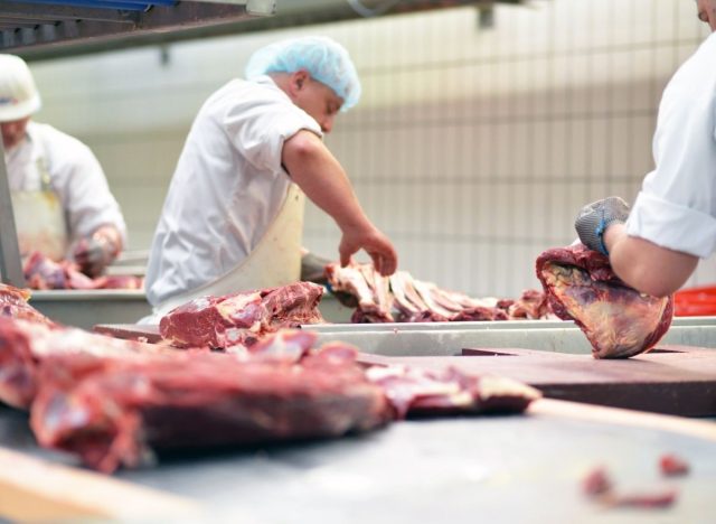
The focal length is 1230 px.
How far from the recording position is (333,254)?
9000mm

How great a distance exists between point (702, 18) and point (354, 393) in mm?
1383

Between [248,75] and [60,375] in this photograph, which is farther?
[248,75]

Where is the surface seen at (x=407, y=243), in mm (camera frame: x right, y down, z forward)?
(348, -129, 8570)

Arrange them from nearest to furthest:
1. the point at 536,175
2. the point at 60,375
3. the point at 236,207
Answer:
the point at 60,375 < the point at 236,207 < the point at 536,175

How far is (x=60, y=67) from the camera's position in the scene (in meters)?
11.7

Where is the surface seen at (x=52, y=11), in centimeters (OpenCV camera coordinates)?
(-78, -64, 314)

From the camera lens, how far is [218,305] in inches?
127

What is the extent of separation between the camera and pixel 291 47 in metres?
4.69

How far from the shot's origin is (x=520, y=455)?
1.75 meters

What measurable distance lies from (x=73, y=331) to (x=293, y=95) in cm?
280

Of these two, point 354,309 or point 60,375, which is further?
point 354,309

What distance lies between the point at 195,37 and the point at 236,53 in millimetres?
923

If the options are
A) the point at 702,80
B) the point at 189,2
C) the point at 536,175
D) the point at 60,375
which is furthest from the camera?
the point at 536,175

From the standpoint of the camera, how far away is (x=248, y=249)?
4.54 metres

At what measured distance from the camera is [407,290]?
4547 millimetres

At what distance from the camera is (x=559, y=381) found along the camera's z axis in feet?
7.90

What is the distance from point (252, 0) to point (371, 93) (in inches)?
232

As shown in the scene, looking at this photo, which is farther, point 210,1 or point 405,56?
point 405,56

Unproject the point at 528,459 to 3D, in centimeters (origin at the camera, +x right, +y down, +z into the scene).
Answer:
(24, 28, 172)

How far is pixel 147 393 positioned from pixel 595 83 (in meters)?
6.21

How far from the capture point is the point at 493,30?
7.99 metres

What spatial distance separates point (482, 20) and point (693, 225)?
18.8 ft
